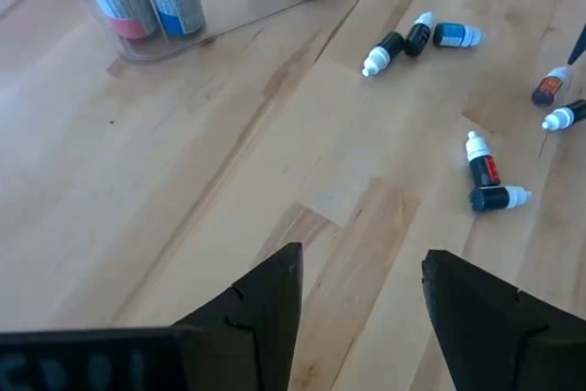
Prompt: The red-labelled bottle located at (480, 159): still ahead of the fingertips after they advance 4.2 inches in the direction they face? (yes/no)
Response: Yes

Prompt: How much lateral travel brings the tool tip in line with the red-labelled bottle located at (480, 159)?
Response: Right 4.0 inches

